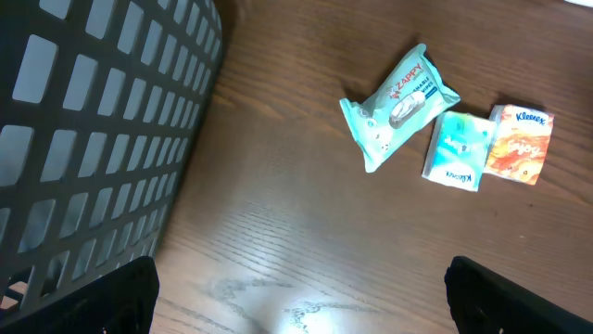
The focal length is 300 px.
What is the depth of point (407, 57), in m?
0.304
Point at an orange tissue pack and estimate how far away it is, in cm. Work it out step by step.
Pixel: (520, 145)
Edge pixels: (507, 178), (525, 107)
Size in the image = sqrt((525 - 507)^2 + (178 - 107)^2) = 73 px
Actual size ≈ 7.2 cm
Distance from the camera = focal length * actual size / size in the image = 300 * 7.2 / 73 = 29.6 cm
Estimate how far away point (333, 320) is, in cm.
34.9
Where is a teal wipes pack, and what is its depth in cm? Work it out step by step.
Pixel: (412, 97)
Edge pixels: (354, 138), (440, 76)
Size in the image = sqrt((440 - 354)^2 + (138 - 76)^2) = 106 px
Actual size ≈ 10.3 cm
Distance from the camera = focal length * actual size / size in the image = 300 * 10.3 / 106 = 29.2 cm
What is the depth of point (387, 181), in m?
0.338
